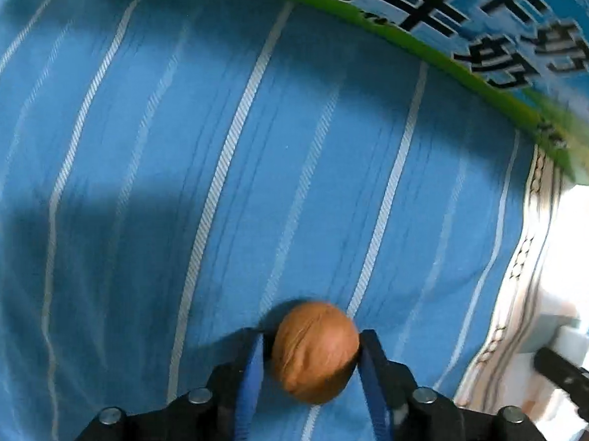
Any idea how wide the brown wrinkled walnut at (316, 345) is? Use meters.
0.031 m
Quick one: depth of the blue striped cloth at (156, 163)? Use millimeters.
97 mm
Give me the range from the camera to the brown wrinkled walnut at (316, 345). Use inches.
4.2 in
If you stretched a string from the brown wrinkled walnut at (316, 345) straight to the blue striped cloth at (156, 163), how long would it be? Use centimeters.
8.8 cm
